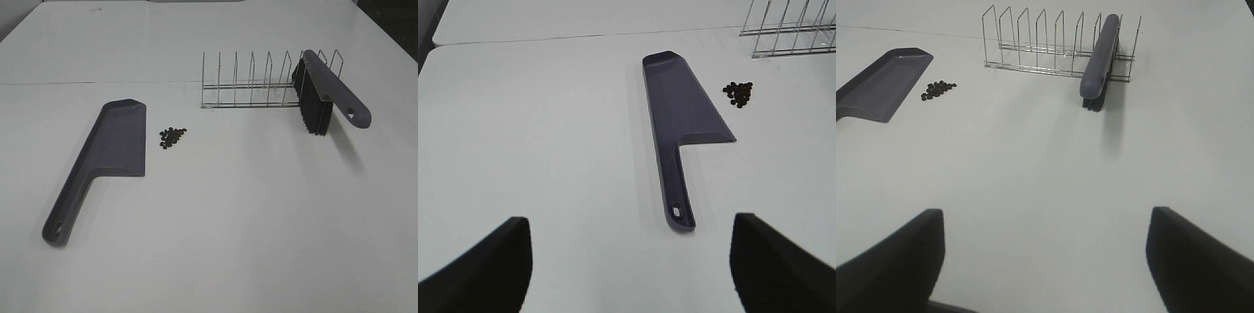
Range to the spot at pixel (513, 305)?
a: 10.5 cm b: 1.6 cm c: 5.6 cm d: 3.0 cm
a
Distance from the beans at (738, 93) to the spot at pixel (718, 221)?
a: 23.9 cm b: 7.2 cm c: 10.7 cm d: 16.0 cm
a
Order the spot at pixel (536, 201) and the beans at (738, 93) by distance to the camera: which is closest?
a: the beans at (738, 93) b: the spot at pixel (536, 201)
b
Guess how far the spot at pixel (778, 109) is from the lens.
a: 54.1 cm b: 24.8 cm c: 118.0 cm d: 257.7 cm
a
